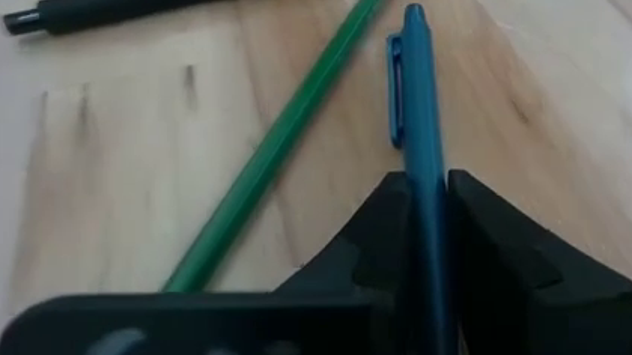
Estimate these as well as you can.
### Would moving the gripper left in the camera's view bring it closer to the black pen at (77, 12)?
Yes

### If the black pen at (77, 12) were shoved sideways into the blue pen at (414, 112), which side of the black pen at (77, 12) would take the hit, right or left, as the camera sees it?
Right

### Stitching this image onto the right end of a panorama, would the blue pen at (414, 112) sit nearer the stitch line than the far edge?
No

